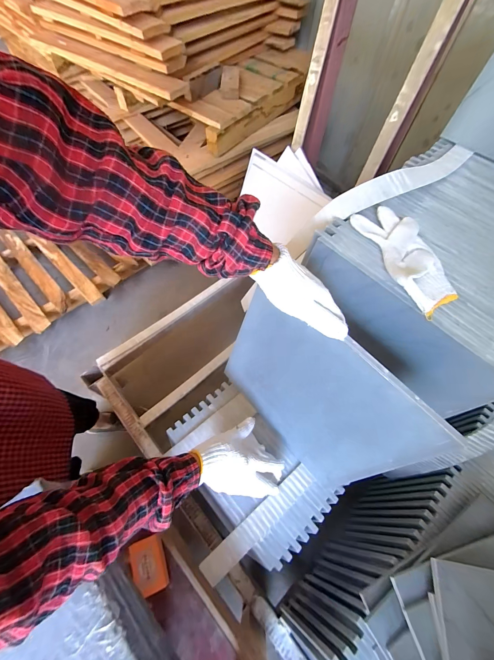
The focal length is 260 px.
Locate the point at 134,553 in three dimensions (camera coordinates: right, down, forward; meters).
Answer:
(-0.238, 0.472, 0.555)

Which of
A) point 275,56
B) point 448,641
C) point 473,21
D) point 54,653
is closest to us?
point 54,653

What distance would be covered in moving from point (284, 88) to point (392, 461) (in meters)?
1.276

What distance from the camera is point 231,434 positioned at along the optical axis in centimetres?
45.4

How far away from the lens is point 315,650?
1.510ft

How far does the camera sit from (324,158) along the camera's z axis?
134.3 centimetres

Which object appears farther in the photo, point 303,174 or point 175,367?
point 175,367

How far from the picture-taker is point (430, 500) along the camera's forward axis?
514 millimetres

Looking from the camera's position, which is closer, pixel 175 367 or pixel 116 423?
pixel 116 423

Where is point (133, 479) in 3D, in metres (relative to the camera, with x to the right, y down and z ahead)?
(-0.139, 0.182, 0.320)

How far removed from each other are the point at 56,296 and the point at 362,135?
1.527 metres

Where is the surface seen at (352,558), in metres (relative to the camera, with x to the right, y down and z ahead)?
(0.230, 0.497, 0.573)

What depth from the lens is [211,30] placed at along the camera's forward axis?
88.3cm

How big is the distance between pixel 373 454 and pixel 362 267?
0.856 feet

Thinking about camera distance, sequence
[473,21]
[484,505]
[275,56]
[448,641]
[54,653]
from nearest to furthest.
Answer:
[54,653]
[448,641]
[484,505]
[473,21]
[275,56]

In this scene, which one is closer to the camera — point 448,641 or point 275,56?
point 448,641

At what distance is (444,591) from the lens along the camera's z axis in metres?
0.385

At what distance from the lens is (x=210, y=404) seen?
22.70 inches

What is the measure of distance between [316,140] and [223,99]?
1.226 ft

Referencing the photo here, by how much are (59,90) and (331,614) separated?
0.823 metres

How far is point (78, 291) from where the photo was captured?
1.128 meters

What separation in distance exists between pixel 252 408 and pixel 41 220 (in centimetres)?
48.0

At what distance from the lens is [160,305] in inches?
49.01
